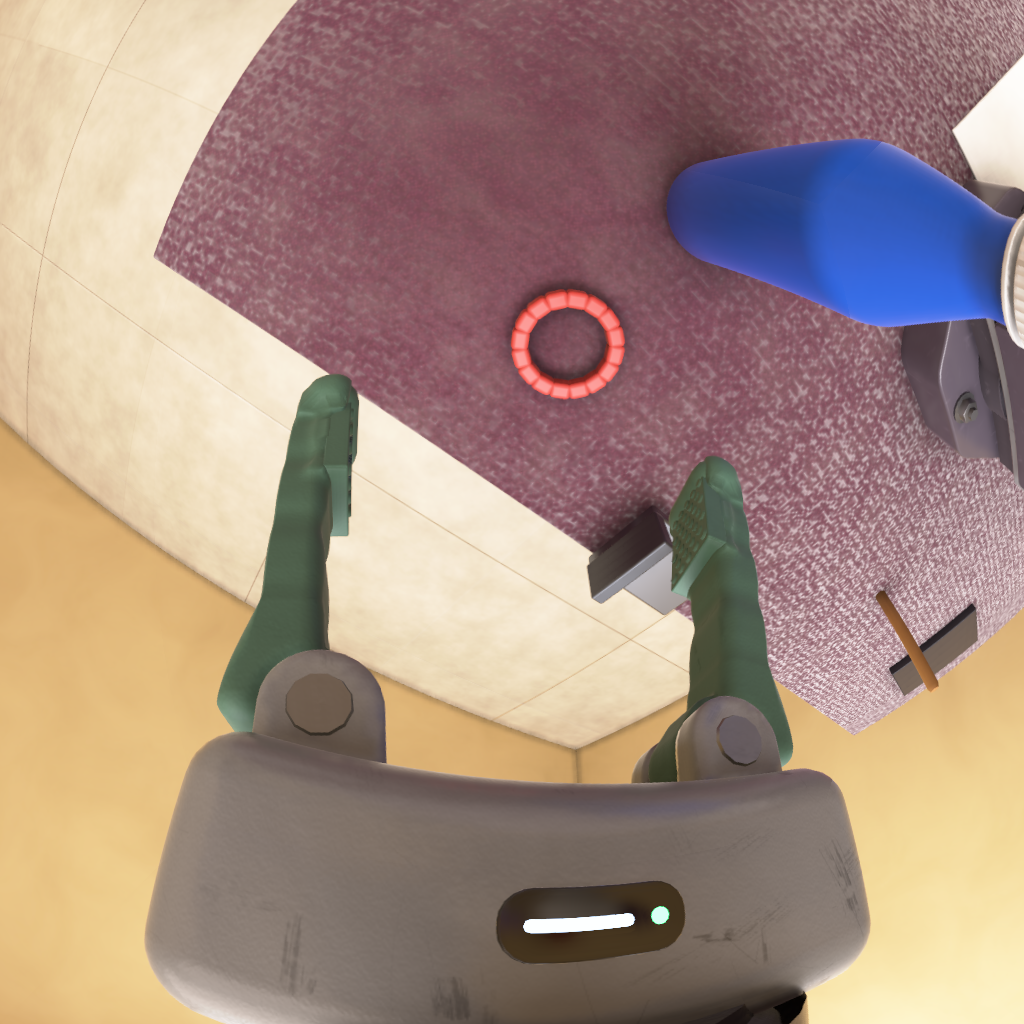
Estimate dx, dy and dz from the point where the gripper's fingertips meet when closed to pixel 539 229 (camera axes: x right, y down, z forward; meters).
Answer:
(0.010, -0.137, 0.082)

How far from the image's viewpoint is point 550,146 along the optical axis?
187mm

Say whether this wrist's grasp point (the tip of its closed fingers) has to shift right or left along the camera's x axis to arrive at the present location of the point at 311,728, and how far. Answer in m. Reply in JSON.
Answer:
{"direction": "left", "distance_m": 0.030}

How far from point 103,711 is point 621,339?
1606mm

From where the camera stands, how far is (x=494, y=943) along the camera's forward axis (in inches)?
1.07

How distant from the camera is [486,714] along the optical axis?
6.280 feet

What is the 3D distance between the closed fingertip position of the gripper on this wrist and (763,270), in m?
0.116

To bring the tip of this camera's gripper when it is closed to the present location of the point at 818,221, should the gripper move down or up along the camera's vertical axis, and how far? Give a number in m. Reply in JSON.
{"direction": "up", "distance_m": 0.061}

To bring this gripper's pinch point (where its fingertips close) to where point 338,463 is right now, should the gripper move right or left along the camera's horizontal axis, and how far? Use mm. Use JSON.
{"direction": "left", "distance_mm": 42}

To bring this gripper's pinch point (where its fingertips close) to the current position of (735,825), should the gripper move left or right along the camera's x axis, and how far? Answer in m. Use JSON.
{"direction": "right", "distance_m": 0.021}

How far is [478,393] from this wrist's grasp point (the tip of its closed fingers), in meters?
0.156

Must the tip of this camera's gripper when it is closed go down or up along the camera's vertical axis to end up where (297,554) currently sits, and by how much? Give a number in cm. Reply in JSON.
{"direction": "down", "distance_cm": 2.5}

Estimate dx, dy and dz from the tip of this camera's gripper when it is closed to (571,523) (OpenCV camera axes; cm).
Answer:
(4.0, 2.7, 20.3)

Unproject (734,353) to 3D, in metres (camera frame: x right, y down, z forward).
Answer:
(0.141, -0.101, 0.254)

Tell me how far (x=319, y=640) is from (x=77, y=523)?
189.0 cm

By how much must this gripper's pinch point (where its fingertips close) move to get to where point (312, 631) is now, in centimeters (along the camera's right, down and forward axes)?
(-3.5, 3.6, -7.0)

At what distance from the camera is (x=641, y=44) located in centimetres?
14.4

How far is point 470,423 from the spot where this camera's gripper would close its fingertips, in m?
0.163

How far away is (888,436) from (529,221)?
32.0 centimetres

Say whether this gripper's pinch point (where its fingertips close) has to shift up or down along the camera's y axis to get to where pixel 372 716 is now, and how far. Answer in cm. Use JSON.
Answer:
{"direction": "down", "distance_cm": 4.5}
